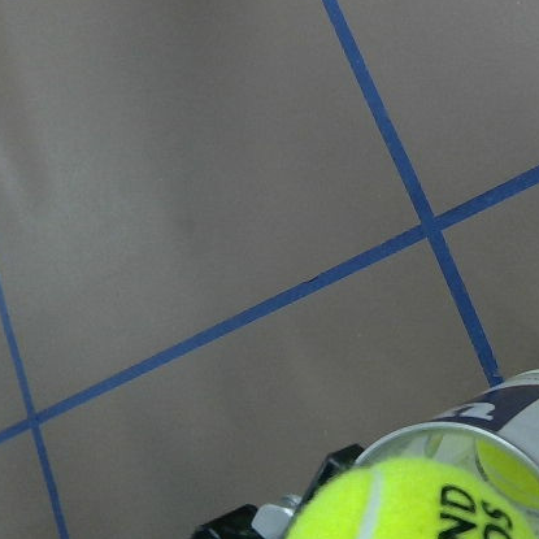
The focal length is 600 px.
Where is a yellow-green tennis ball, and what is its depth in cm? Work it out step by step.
Position in the image: (401, 521)
Edge pixels: (294, 522), (525, 522)
Size in pixels = 525 - 294 = 231 px
Real size ~ 5.0 cm
Depth = focal length * real size / size in pixels = 600 * 5.0 / 231 = 13.0 cm
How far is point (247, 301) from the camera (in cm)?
45.0
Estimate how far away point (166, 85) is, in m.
0.485
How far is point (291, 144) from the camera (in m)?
0.439
